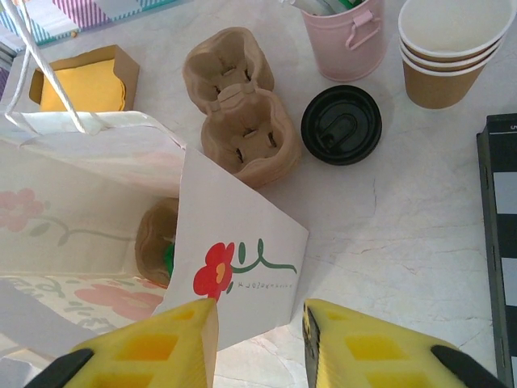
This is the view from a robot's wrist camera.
How wide does the brown cup tray measure? In inches, please.
Probably around 3.8 in.
How wide does the takeout coffee measure? In inches, please.
Probably around 3.6 in.
From where this photo was taken, how far away is the white flowered bag? In inches, please.
Approximately 12.6 in.
Tell me the distance from the viewpoint to the takeout coffee. In inches, please.
It's roughly 15.0 in from the lens.
For the log: distance between the takeout coffee near (341,125) and the white flowered bag near (97,170)? In inches, please.
Approximately 10.9 in.
I'd like the distance from the camera to the brown cup tray. In inches, please.
Close to 15.0 in.
distance from camera to the tabletop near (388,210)? In inches, please.
Maybe 14.2 in.
